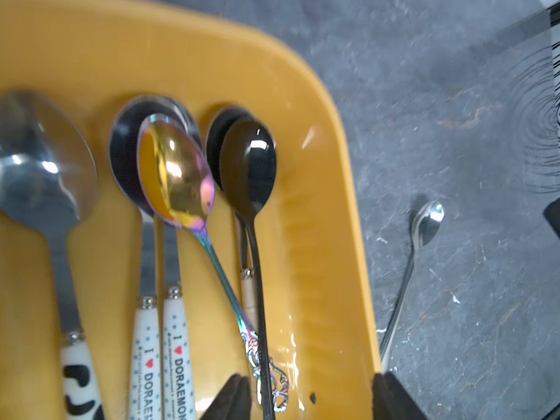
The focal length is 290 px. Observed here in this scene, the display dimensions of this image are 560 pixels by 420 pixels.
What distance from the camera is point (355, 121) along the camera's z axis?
254 mm

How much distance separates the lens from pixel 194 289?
171mm

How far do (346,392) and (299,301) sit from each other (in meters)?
0.059

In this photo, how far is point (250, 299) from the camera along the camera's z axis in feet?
0.586

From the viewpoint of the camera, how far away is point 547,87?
1.716 feet

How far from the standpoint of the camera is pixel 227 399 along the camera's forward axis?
8.0cm

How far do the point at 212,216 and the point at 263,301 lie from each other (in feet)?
0.186

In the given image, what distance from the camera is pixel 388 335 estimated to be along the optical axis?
0.819ft

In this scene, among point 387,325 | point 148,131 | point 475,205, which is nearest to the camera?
point 148,131

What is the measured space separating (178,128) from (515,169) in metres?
0.493

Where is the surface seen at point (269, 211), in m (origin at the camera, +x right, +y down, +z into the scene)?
(-0.006, 0.001, 0.198)

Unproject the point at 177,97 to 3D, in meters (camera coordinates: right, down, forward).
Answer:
(-0.052, -0.054, 0.160)

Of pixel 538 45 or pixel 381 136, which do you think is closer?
pixel 381 136

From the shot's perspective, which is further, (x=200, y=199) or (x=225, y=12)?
(x=225, y=12)

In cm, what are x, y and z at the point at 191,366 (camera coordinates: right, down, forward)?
(-4.6, 7.8, 15.7)

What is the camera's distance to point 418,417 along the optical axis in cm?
6.7

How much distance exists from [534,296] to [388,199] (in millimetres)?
366

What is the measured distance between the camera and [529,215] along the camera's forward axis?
434 mm

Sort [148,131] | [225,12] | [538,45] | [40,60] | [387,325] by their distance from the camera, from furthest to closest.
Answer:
[538,45] → [387,325] → [225,12] → [148,131] → [40,60]

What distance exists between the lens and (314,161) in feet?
0.558

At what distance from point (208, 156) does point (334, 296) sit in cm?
10.5

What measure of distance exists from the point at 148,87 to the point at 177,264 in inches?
3.31

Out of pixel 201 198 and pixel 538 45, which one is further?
pixel 538 45
